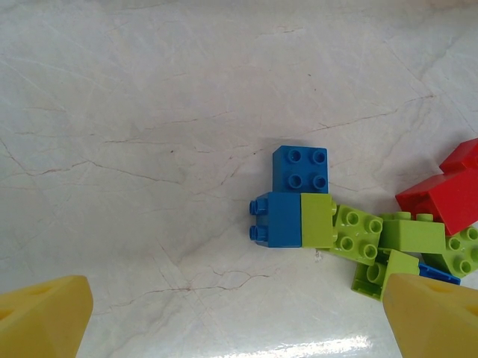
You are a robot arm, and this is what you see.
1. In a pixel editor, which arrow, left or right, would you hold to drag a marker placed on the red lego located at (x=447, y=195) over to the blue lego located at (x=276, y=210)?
Left
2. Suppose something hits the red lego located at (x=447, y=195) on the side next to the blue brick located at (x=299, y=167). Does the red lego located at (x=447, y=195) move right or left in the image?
Right
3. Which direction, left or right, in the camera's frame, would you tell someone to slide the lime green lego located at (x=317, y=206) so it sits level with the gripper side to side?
Left
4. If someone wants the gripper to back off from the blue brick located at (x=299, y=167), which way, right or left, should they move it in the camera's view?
Left
